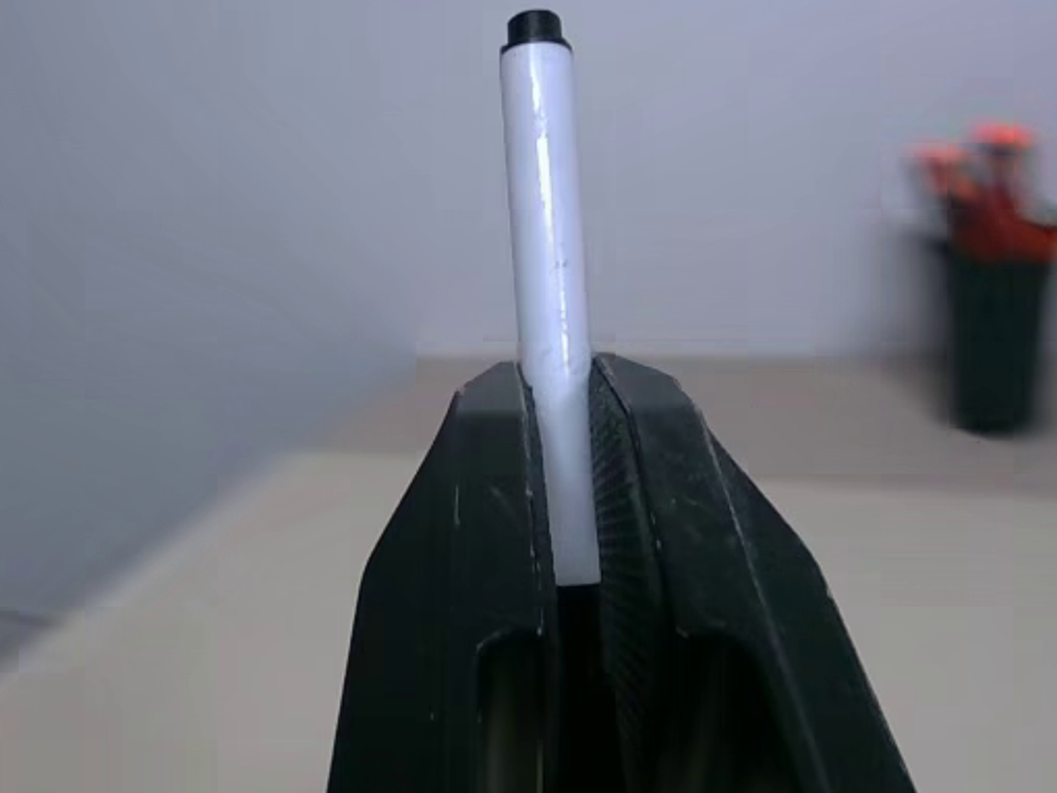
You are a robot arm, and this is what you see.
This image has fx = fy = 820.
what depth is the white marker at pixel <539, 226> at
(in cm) About 10.1 centimetres
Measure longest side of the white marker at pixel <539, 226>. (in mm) About 67 millimetres
